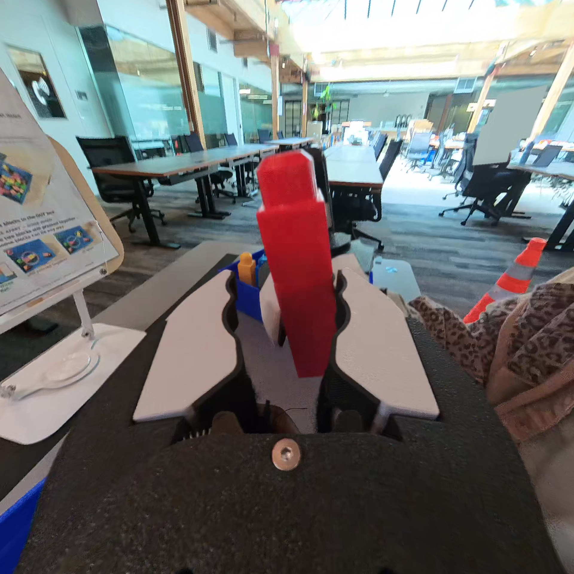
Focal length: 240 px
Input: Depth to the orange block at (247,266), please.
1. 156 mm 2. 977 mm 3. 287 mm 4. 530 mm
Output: 4. 530 mm
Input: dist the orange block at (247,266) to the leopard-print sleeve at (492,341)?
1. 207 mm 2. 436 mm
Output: 2. 436 mm
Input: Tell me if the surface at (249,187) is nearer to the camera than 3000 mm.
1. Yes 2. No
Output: 2. No
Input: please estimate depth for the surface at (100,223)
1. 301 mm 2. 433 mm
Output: 2. 433 mm
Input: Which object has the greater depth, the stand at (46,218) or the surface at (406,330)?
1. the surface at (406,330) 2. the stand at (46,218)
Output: 2. the stand at (46,218)
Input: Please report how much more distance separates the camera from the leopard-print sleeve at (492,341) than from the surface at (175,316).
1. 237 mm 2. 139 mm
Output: 1. 237 mm
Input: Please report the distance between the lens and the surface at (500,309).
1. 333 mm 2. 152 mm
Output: 1. 333 mm
